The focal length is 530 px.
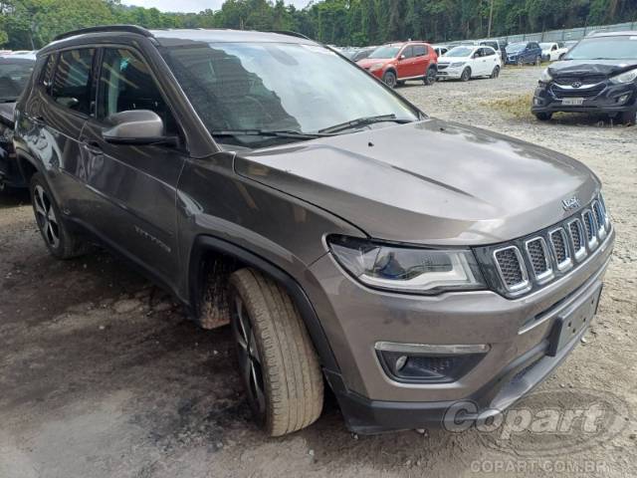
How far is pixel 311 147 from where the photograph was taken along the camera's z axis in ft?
7.98

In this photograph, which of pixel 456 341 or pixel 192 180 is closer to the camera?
pixel 456 341

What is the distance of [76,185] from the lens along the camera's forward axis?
140 inches

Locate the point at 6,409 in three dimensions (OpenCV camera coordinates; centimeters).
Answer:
(-157, 86, 265)

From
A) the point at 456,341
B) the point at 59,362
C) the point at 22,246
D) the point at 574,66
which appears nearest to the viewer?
the point at 456,341

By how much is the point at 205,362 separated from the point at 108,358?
588 millimetres

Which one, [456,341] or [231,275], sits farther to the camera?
[231,275]

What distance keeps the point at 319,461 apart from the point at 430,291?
0.98 m

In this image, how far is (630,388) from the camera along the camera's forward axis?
264 cm

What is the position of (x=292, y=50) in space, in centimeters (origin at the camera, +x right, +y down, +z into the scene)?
(-16, -117, 327)

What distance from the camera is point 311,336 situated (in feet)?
6.61

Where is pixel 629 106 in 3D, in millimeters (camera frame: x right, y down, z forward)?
(5477, -2340, 9273)

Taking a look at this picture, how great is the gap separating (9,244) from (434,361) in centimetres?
464

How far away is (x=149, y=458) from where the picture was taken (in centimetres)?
228

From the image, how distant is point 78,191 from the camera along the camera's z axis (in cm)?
355

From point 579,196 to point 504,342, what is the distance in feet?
2.72

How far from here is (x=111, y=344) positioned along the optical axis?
127 inches

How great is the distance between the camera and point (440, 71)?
2233cm

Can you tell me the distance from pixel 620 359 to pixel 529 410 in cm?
77

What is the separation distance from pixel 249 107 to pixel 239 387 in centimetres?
145

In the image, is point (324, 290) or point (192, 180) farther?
point (192, 180)

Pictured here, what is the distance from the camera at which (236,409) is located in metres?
2.59

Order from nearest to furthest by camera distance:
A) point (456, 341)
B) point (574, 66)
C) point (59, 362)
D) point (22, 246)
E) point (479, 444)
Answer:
point (456, 341) → point (479, 444) → point (59, 362) → point (22, 246) → point (574, 66)
